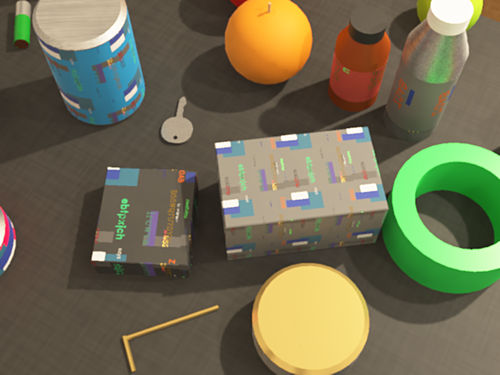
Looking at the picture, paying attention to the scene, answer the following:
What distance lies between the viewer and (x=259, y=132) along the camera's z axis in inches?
23.41

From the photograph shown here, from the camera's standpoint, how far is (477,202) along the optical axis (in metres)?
0.559

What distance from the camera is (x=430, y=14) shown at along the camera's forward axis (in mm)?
480

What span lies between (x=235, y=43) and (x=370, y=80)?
0.397ft

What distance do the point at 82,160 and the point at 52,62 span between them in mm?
92

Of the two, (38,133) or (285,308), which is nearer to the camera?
(285,308)

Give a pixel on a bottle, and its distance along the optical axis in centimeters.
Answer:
[428,70], 50.5 centimeters

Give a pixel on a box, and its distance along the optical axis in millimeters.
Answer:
(146,223), 522 millimeters

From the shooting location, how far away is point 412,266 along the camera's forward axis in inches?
20.21

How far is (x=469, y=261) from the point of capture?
0.484m

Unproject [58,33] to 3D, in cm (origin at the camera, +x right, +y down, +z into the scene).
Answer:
(-14.7, -11.8, 50.7)

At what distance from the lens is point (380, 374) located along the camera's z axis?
0.492 metres

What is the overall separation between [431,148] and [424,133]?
0.176 ft

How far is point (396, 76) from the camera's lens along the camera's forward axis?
0.548 m

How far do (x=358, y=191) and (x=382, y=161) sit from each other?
96 mm

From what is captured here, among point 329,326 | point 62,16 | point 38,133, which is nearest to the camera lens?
point 329,326

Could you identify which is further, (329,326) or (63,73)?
(63,73)

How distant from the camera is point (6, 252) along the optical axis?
52.1 cm

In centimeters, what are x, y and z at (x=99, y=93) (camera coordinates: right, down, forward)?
(-12.6, -7.9, 55.3)
